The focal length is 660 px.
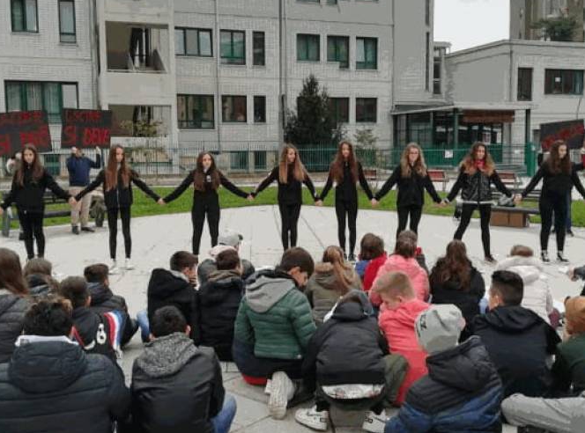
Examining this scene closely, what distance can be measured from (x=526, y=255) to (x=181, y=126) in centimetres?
3539

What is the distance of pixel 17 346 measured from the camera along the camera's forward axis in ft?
11.8

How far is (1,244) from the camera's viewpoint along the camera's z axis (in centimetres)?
1399

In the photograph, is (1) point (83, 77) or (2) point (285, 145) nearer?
(2) point (285, 145)

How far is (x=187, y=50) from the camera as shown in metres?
40.2

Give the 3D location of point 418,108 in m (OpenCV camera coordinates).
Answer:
(8.61, -7.40, 44.92)

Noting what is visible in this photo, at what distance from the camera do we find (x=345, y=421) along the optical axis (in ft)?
16.1

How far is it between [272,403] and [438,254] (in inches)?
315

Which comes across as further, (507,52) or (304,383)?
(507,52)

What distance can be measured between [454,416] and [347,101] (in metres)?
41.1

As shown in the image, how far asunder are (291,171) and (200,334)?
203 inches

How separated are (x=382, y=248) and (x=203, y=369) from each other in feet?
12.8

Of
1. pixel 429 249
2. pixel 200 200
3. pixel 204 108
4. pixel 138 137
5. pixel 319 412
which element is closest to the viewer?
pixel 319 412

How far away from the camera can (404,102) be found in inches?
1793

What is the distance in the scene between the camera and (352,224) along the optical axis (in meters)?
11.2

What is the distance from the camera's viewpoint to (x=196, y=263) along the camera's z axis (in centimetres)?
679

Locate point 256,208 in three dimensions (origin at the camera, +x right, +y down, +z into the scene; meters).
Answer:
(-1.13, -0.27, 20.80)

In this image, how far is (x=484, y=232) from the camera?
11298 millimetres

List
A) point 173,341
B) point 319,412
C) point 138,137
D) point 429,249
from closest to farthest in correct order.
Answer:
1. point 173,341
2. point 319,412
3. point 429,249
4. point 138,137

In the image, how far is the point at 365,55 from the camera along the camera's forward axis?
146 feet

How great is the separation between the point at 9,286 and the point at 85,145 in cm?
1303

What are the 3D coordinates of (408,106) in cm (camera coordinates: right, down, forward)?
(803, -760, 4536)

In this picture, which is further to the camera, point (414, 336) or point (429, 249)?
point (429, 249)
